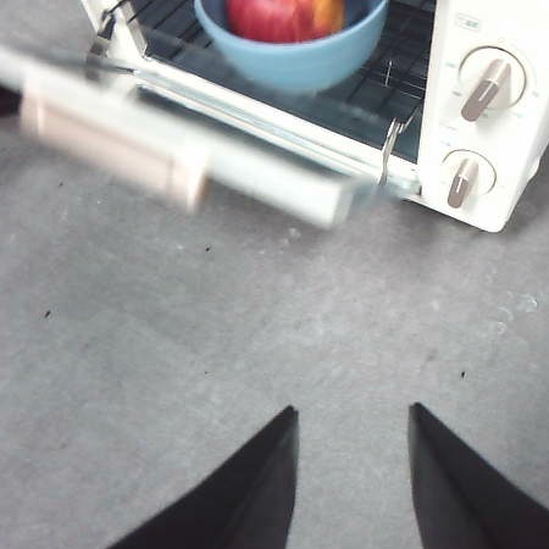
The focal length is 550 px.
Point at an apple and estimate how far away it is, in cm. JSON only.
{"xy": [270, 21], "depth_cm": 35.0}
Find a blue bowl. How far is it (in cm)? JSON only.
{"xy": [294, 67], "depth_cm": 33.6}
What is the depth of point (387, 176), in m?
0.416
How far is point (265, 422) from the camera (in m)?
0.361
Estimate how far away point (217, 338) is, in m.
0.391
